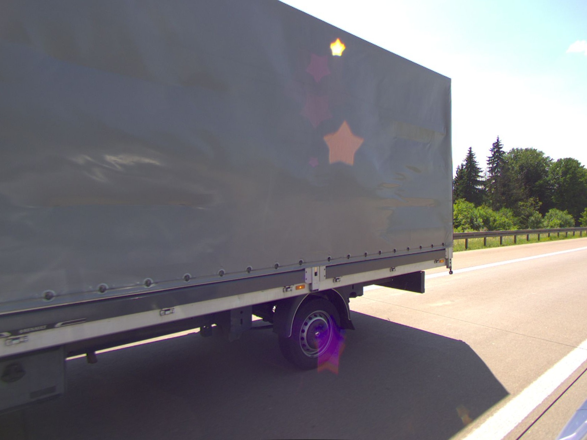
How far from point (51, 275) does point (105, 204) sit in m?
0.49

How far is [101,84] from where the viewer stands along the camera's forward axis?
2.30m

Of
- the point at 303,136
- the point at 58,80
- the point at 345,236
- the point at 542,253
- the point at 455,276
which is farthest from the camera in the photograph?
the point at 542,253

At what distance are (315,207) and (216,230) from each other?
0.95 metres

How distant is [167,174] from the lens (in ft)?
7.81

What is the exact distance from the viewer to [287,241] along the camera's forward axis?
306cm

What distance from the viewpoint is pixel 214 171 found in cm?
257

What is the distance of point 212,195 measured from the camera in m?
2.62

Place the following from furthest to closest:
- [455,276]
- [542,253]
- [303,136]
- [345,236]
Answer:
[542,253]
[455,276]
[345,236]
[303,136]

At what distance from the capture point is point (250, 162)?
2764 mm

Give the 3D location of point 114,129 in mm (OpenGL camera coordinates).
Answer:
(-1120, 546, -2325)

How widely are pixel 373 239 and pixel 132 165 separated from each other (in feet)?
7.74

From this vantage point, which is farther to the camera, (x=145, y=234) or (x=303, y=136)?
(x=303, y=136)

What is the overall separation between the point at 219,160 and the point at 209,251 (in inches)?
24.6

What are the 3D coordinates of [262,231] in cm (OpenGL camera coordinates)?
(-24, -9, -291)

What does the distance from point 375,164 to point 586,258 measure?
13.5 meters

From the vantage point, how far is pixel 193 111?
2.45 meters

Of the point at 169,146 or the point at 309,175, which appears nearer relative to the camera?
the point at 169,146

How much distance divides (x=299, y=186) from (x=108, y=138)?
4.73 ft

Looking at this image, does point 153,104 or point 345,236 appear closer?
point 153,104

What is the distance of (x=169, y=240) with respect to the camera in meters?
2.43

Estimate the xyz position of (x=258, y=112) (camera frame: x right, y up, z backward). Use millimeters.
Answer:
(-267, 804, -2826)

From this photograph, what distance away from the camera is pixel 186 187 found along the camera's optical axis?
247 cm
